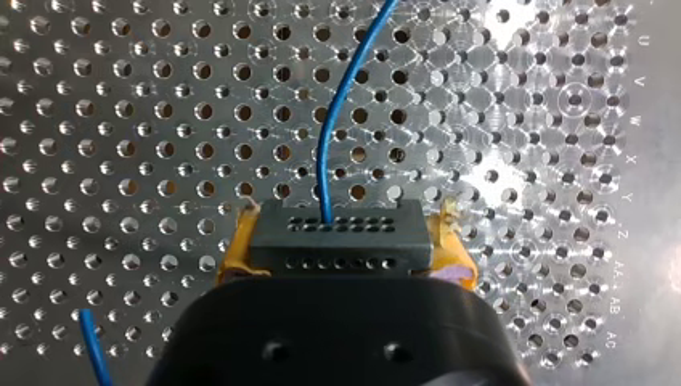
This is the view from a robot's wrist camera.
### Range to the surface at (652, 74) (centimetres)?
24.8

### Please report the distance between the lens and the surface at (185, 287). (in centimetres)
26.0

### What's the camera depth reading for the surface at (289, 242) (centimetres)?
11.4

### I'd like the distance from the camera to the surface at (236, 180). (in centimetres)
25.2

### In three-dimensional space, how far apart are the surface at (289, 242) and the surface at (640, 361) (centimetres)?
25.3

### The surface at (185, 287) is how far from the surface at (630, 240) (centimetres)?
24.1

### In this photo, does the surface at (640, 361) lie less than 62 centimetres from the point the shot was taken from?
yes

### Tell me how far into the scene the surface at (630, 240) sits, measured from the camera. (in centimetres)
26.1

